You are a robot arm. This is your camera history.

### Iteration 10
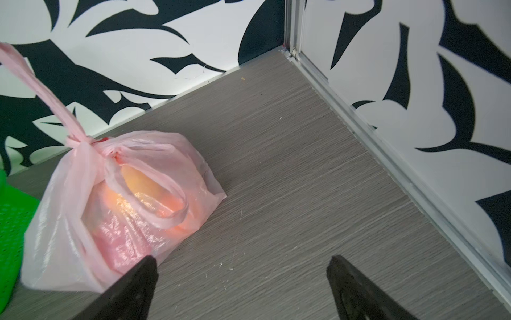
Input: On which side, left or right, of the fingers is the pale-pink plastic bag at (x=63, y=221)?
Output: Left.

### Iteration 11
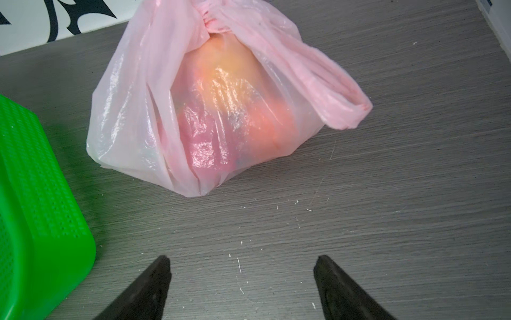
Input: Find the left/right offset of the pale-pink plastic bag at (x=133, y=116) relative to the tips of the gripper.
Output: 4.0 inches left.

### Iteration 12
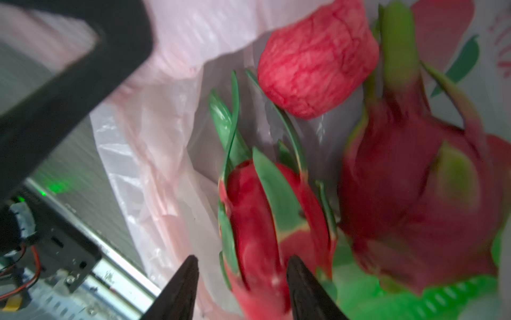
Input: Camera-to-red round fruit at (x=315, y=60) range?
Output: 3.5 inches.
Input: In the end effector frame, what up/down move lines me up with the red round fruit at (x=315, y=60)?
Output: 3.5 inches up.
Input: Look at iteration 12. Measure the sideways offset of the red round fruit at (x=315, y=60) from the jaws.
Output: 1.3 inches right.
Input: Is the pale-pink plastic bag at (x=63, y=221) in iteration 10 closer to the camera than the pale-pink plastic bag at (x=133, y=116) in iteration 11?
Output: No.
